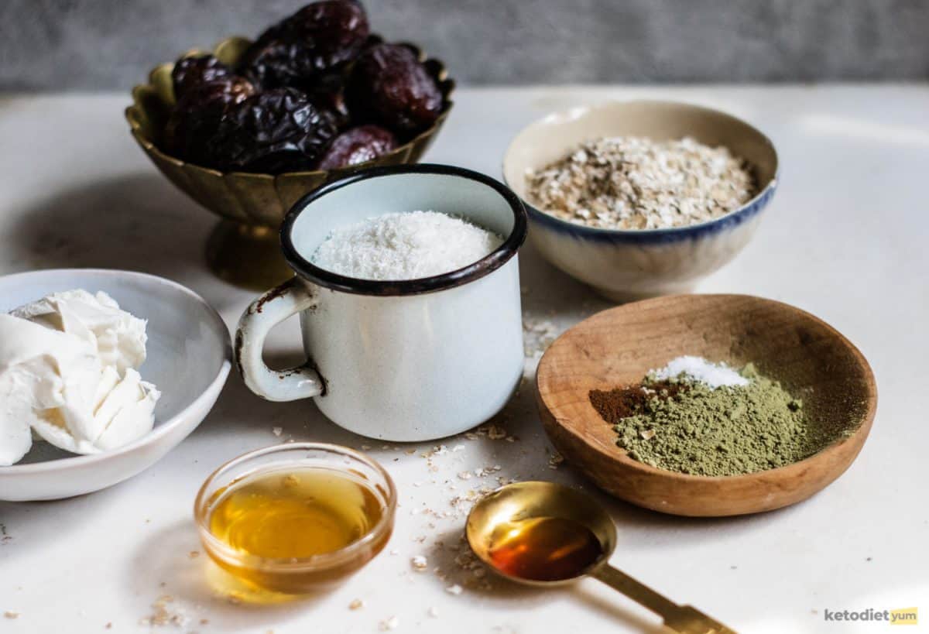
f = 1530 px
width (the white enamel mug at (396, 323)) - 98 mm
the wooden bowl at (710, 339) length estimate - 120 mm
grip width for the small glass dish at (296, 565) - 61 mm
